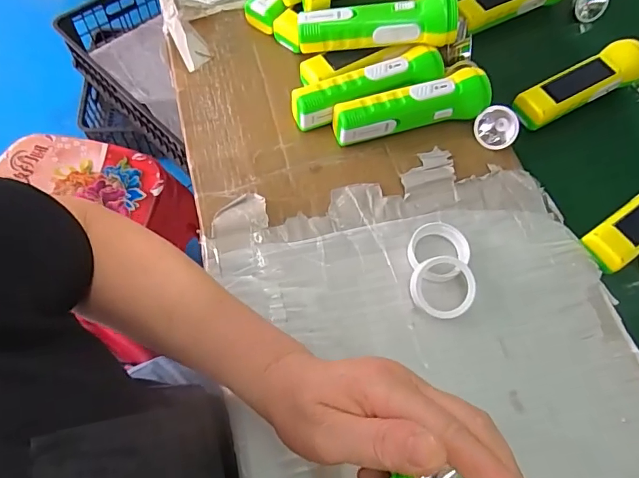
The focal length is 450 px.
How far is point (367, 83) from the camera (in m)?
0.452
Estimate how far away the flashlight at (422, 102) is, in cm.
46.8
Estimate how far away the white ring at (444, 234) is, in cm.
41.1
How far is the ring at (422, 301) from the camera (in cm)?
38.2
